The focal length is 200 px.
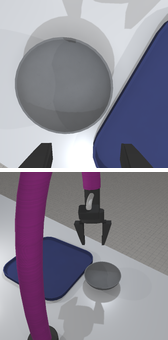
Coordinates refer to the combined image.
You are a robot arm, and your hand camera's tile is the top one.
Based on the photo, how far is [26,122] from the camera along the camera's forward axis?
0.34m

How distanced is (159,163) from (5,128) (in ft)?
0.88

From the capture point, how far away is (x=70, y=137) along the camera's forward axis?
34.5 centimetres

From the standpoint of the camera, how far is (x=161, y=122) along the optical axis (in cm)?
32.6

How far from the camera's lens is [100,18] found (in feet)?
1.00

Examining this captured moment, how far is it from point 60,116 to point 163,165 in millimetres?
194

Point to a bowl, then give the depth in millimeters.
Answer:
[63, 85], 324 millimeters

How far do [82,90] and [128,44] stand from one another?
0.328ft

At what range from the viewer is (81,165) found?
354mm

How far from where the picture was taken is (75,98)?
12.85 inches

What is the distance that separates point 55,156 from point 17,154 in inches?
2.61

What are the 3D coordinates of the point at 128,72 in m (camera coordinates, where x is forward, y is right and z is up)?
(0.317, 0.068, 0.018)

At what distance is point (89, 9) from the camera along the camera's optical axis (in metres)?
0.30

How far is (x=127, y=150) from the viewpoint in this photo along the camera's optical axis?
0.16 metres

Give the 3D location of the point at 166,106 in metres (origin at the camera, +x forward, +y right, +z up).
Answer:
(0.320, 0.130, -0.036)
